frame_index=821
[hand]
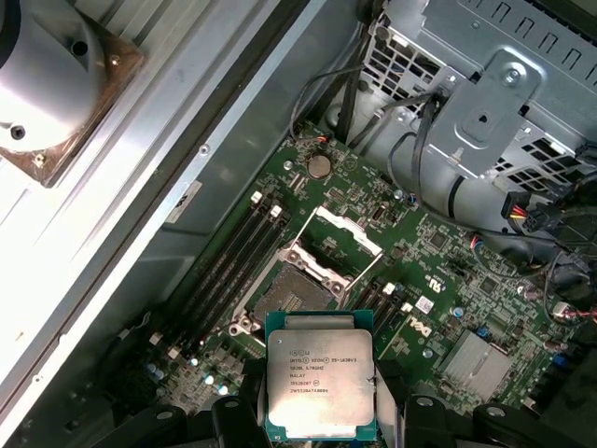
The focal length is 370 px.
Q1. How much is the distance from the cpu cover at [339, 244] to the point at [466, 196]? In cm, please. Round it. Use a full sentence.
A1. The vector from the cpu cover at [339, 244] to the point at [466, 196] has a length of 12 centimeters.

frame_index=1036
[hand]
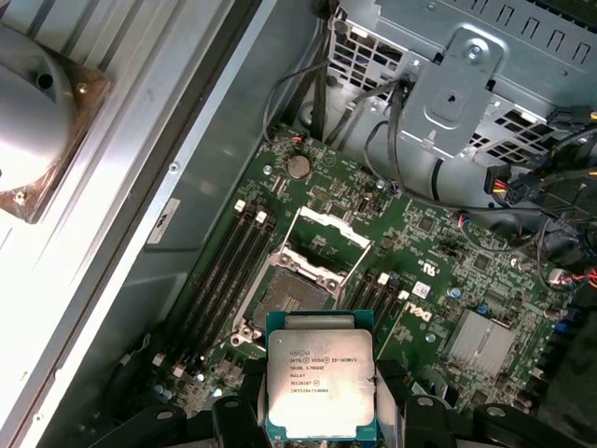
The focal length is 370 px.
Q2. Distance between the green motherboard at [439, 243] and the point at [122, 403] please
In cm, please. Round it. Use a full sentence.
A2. As the crow flies, the green motherboard at [439, 243] to the point at [122, 403] is 31 centimeters.

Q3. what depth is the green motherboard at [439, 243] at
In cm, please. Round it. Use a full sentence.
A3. The distance between the lens and the green motherboard at [439, 243] is 32 centimeters.

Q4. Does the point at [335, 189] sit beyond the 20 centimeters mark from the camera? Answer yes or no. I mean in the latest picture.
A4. Yes

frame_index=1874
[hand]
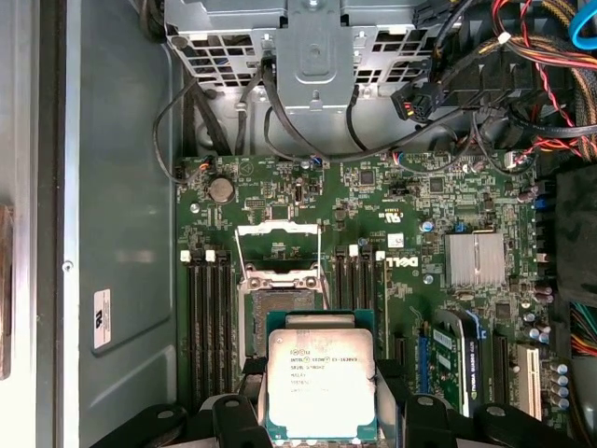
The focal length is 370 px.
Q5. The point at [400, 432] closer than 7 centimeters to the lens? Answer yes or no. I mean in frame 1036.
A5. No

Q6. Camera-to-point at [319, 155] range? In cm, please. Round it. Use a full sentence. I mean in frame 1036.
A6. The distance from the camera to the point at [319, 155] is 33 centimeters.

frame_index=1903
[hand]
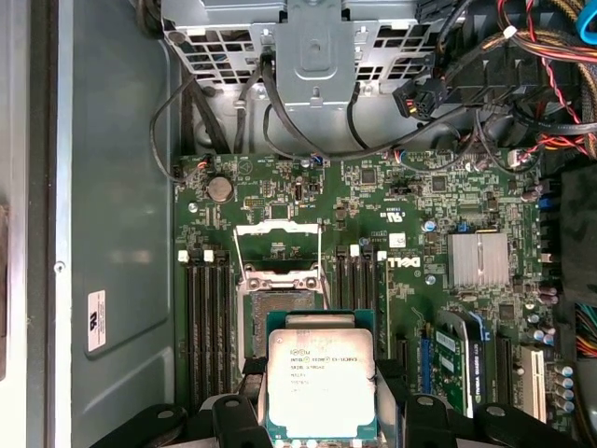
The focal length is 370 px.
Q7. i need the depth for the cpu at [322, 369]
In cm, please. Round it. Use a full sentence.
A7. The z-distance from the camera to the cpu at [322, 369] is 14 centimeters.

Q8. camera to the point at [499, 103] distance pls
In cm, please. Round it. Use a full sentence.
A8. Along the camera's viewing axis, the point at [499, 103] is 26 centimeters out.

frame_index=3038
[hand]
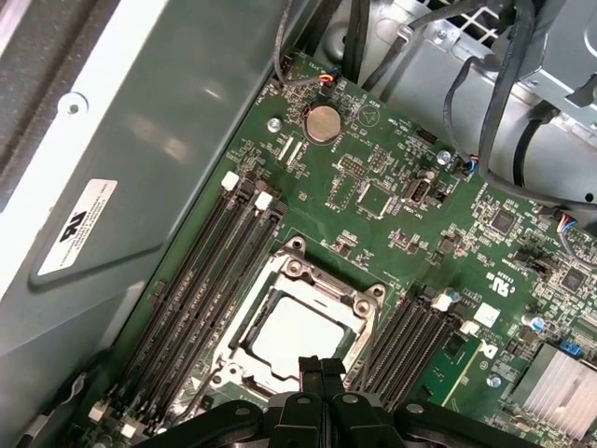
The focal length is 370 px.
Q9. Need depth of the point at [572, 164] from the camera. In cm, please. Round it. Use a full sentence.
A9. In camera coordinates, the point at [572, 164] has a depth of 23 centimeters.

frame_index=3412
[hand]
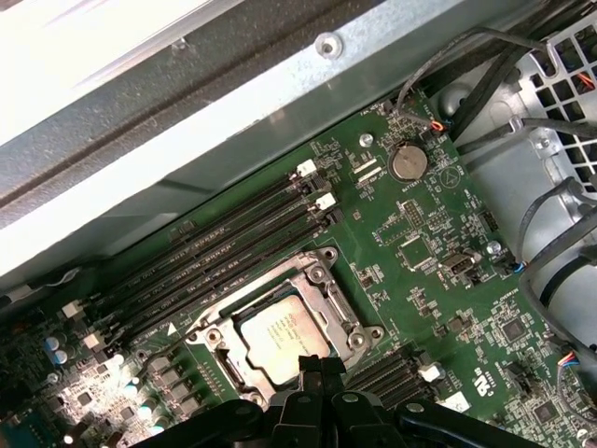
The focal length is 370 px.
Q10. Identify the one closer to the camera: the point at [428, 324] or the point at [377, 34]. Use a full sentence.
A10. The nearer to the camera, of the point at [428, 324] and the point at [377, 34], is the point at [377, 34].

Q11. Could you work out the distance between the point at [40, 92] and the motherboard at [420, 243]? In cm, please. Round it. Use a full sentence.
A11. Measured point to point, the point at [40, 92] and the motherboard at [420, 243] are 25 centimeters apart.

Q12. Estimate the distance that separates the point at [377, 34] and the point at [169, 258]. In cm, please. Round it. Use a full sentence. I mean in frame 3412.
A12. The point at [169, 258] lies at a distance from the point at [377, 34] of about 18 centimeters.

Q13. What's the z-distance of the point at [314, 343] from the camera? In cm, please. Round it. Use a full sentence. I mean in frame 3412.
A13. Judging by eye, the point at [314, 343] is 21 centimeters from the camera.

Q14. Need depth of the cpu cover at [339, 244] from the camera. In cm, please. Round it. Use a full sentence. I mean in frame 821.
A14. The cpu cover at [339, 244] sits 33 centimeters from the camera.

